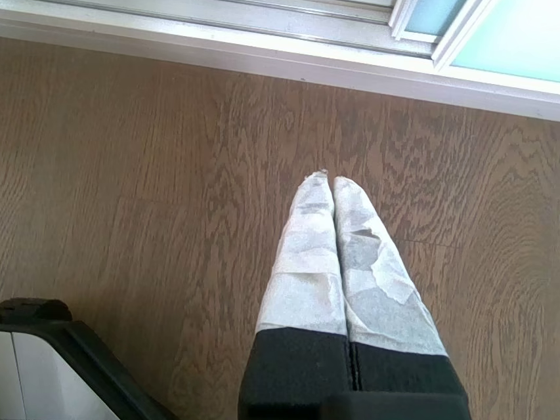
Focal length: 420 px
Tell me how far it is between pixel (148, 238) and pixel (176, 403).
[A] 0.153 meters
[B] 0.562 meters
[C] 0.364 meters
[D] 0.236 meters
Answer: [D] 0.236 meters
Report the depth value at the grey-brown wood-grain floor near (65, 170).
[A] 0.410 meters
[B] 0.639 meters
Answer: [B] 0.639 meters
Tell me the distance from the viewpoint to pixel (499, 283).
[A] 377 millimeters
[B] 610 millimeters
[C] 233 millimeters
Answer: [B] 610 millimeters
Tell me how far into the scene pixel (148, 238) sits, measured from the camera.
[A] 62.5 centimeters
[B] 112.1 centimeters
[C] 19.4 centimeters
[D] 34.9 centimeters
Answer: [A] 62.5 centimeters
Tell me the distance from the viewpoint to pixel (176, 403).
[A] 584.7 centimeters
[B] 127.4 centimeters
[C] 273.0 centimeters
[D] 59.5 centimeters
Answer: [D] 59.5 centimeters
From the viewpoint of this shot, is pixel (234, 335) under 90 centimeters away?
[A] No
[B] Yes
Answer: [B] Yes
